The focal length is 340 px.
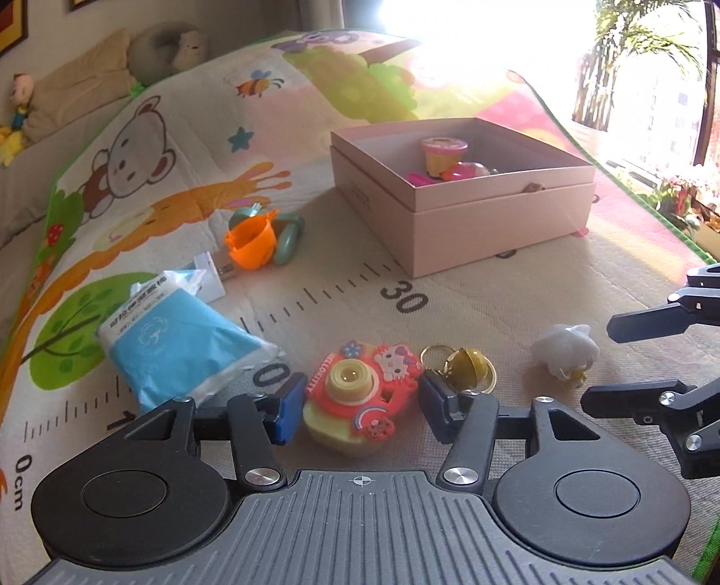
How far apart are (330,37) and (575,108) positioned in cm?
160.6

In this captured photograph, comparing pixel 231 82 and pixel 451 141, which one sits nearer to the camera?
pixel 451 141

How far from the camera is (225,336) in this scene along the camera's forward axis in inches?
5.89

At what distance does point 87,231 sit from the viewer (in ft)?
1.521

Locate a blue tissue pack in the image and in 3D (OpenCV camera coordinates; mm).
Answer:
(179, 346), at (-86, 23, 141)

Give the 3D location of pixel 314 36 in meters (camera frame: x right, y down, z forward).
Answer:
(-0.093, -0.523, 0.522)

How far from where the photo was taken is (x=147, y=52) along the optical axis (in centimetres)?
76.1

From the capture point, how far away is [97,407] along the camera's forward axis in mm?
160

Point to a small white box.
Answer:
(211, 274)

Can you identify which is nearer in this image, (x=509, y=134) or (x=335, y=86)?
(x=509, y=134)

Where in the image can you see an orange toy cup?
(252, 240)

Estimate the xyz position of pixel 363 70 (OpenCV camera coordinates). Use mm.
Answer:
(4, -387, 482)

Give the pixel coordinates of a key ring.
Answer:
(465, 366)

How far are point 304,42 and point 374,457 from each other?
26.94 inches

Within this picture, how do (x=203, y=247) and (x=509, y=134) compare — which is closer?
(x=203, y=247)

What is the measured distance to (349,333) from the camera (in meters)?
0.202

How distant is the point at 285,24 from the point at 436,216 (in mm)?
1043

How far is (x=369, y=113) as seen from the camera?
48.0 cm

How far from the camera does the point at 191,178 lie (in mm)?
485

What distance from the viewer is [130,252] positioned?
300 millimetres

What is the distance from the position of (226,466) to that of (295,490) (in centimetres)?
10.5

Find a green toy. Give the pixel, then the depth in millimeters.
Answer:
(288, 236), 268 millimeters
